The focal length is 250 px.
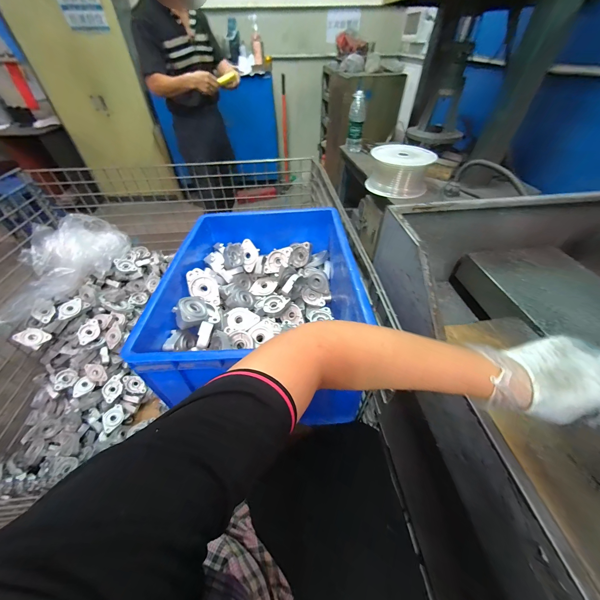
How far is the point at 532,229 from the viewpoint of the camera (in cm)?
64.2

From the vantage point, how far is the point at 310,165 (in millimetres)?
1089

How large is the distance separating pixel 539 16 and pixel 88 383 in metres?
2.190

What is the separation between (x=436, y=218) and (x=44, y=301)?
1.355 metres

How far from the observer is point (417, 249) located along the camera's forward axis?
47.0 centimetres

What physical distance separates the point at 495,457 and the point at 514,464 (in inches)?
0.73

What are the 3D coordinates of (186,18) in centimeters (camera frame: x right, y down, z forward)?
(-58.6, -145.1, 131.1)

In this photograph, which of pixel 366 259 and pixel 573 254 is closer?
pixel 366 259

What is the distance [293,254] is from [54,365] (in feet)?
3.546

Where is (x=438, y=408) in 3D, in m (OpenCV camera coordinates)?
(0.236, 0.185, 0.434)

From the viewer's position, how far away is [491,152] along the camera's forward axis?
123.0 cm

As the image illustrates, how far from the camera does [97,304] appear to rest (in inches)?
42.04

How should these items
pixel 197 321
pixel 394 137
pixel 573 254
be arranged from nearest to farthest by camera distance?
pixel 197 321, pixel 573 254, pixel 394 137

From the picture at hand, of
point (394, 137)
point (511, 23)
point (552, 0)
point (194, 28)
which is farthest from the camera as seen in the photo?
point (394, 137)

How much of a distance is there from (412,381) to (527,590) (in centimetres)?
29.6

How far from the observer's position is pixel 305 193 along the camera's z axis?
115.7 cm

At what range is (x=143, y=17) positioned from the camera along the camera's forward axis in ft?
4.494

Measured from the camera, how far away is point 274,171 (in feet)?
3.687

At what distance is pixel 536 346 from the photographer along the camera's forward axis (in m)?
0.292

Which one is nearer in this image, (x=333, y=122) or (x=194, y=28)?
(x=194, y=28)

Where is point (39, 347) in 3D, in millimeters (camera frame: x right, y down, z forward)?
(-994, 183, 971)

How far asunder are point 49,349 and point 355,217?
6.140 ft

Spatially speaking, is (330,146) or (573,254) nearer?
(573,254)
